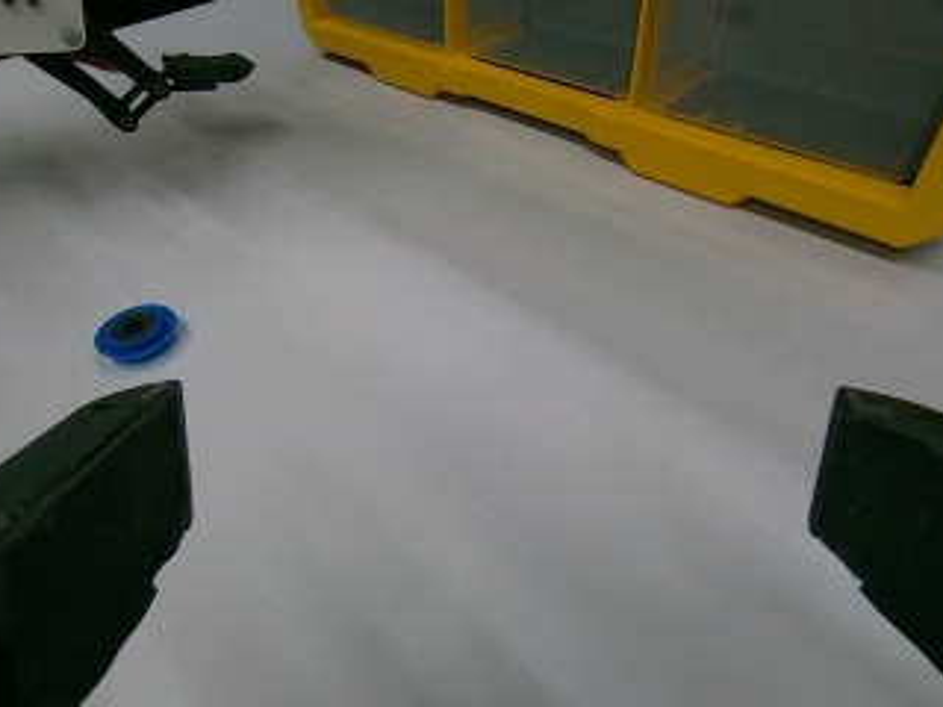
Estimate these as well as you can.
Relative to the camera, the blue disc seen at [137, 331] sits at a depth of 23.5 centimetres.
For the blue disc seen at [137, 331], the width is 3.0 centimetres.
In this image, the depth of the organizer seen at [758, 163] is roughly 25.7 centimetres.
